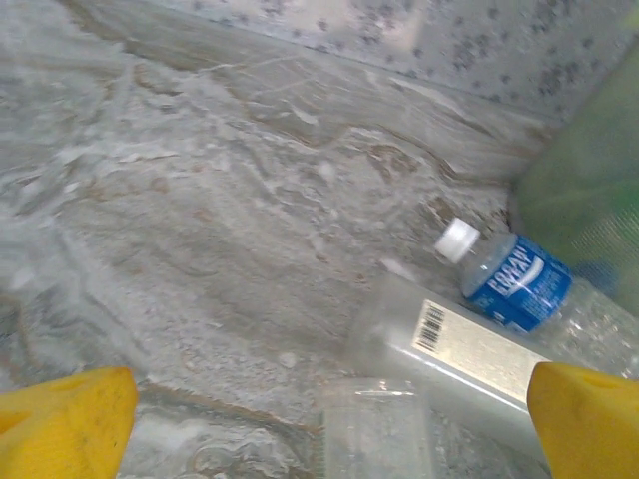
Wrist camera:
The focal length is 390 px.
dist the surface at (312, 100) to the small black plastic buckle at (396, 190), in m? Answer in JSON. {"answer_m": null}
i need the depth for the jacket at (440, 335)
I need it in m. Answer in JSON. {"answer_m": null}
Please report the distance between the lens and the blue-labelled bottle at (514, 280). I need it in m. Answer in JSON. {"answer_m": 0.264}
